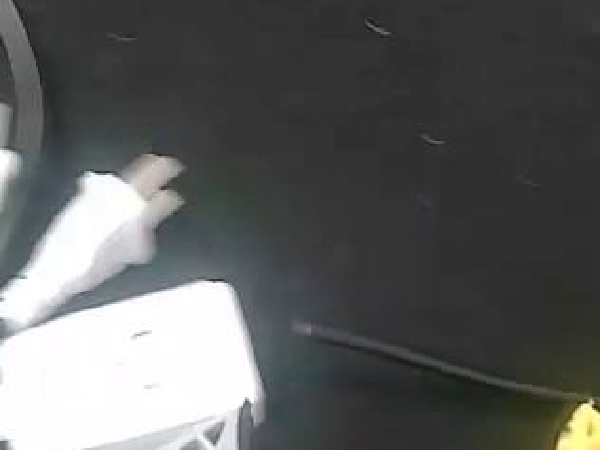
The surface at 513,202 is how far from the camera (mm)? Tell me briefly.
About 236 mm from the camera.
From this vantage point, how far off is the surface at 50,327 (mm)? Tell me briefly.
Maybe 181 mm.
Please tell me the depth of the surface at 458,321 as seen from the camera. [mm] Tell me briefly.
215 mm or so.
